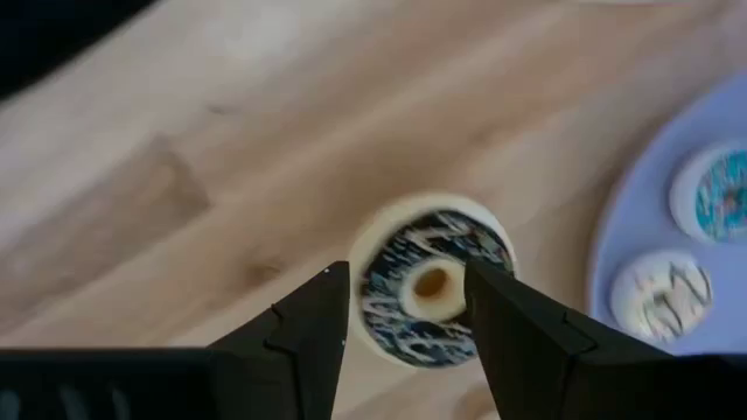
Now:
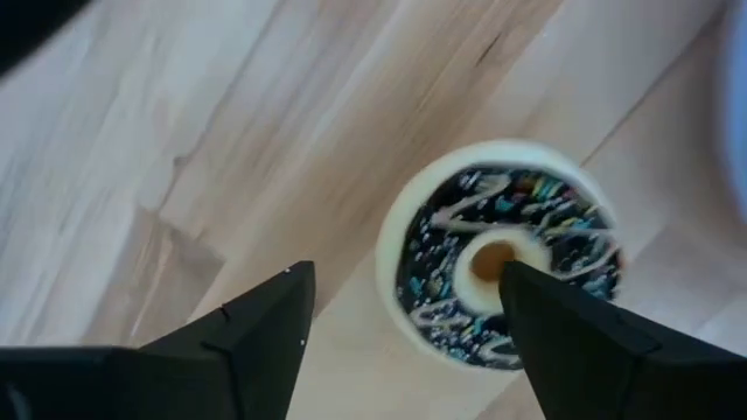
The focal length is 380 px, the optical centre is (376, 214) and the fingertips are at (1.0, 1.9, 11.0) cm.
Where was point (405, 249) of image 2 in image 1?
[382, 249]
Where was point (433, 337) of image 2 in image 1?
[374, 323]
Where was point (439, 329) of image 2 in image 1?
[380, 319]
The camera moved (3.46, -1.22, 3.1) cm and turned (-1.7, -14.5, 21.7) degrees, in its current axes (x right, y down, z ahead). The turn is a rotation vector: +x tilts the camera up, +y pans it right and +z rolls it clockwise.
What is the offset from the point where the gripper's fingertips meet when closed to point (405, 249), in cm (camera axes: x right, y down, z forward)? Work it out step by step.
In image 1: (382, 249)
Lens distortion: small
Without the rotation = (382, 249) rotated by (1.7, 14.5, -21.7) degrees = (489, 216)
Parallax in x = 489 − 405 = 84 px
Pixels from centre = 489 − 376 = 113 px
Depth = (focal length × move right − pixels from centre × move ahead) ÷ parallax = (380 × 3.46 − 113 × 3.1) ÷ 84 = (1314.8 − 350.3) ÷ 84 = 964.5 ÷ 84 = 11.5 cm
Right of the camera = (x − centre x) × depth ÷ focal length = (405 − 376) × 11.5 ÷ 380 = 0.9 cm
Down from the camera = (y − centre y) × depth ÷ focal length = (249 − 214) × 11.5 ÷ 380 = 1.1 cm
From the fingertips = (right, down, depth) − fingertips = (0.9, 1.1, 11.5) − (1.0, 1.9, 11.0) = (-0.1, -0.8, 0.5) cm
Between the fingers? maybe
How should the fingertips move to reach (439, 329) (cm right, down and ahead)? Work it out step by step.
In image 1: (380, 319)
Lens distortion: small
Without the rotation = (380, 319) rotated by (1.7, 14.5, -21.7) degrees = (515, 284)
Parallax in x = 515 − 439 = 76 px
Pixels from centre = 515 − 376 = 139 px
Depth = (focal length × move right − pixels from centre × move ahead) ÷ parallax = (380 × 3.46 − 139 × 3.1) ÷ 76 = (1314.8 − 430.9) ÷ 76 = 883.9 ÷ 76 = 11.6 cm
Right of the camera = (x − centre x) × depth ÷ focal length = (439 − 376) × 11.6 ÷ 380 = 1.9 cm
Down from the camera = (y − centre y) × depth ÷ focal length = (329 − 214) × 11.6 ÷ 380 = 3.5 cm
From the fingertips = (right, down, depth) − fingertips = (1.9, 3.5, 11.6) − (1.0, 1.9, 11.0) = (0.9, 1.6, 0.6) cm
Between the fingers? maybe
